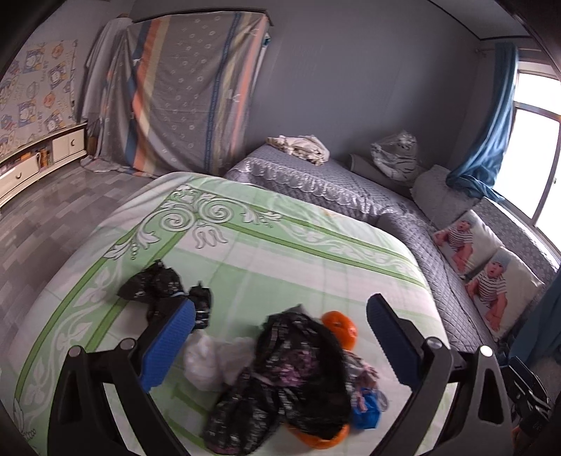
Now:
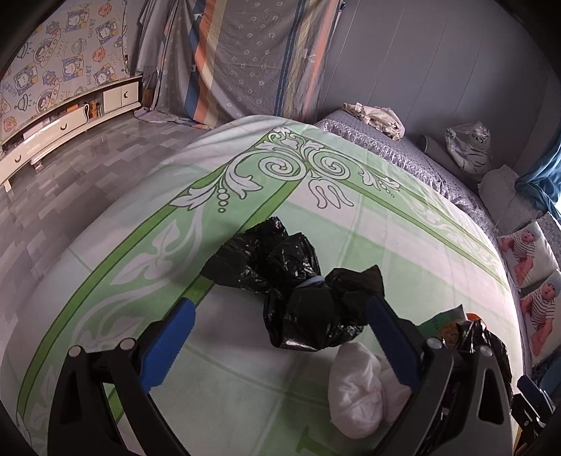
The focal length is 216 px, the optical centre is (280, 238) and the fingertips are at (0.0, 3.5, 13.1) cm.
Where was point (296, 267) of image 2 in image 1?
[166, 287]
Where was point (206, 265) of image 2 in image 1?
[119, 290]
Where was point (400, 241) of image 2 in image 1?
[266, 263]
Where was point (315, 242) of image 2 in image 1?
[186, 272]
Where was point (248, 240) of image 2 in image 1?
[145, 275]
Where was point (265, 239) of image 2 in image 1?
[152, 273]
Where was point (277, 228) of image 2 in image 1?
[160, 266]
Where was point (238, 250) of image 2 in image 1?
[137, 281]
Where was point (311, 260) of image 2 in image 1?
[176, 283]
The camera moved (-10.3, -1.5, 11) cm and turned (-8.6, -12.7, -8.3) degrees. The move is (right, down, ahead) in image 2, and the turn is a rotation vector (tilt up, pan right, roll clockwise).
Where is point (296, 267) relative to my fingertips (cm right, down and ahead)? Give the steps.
Same point in image 1: (166, 287)
Lens distortion: too large to triangulate
Depth ≈ 15.1 cm
Right of the camera = (x - centre x) * depth / focal length = (296 - 280) * 15.1 / 216 = 1.1 cm
Down from the camera = (y - centre y) * depth / focal length = (267 - 238) * 15.1 / 216 = 2.0 cm
From the fingertips = (right, down, depth) - fingertips = (1.1, 2.0, 15.1) - (0.0, 3.5, 13.1) = (1.1, -1.5, 2.0) cm
Would closing now pinch that exact spot? no
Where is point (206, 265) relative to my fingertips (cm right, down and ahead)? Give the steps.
Same point in image 1: (119, 290)
Lens distortion: too large to triangulate
Depth ≈ 14.3 cm
Right of the camera ≈ -5.2 cm
Down from the camera ≈ 1.8 cm
From the fingertips = (right, down, depth) - fingertips = (-5.2, 1.8, 14.3) - (0.0, 3.5, 13.1) = (-5.2, -1.7, 1.2) cm
Would closing now pinch that exact spot? no
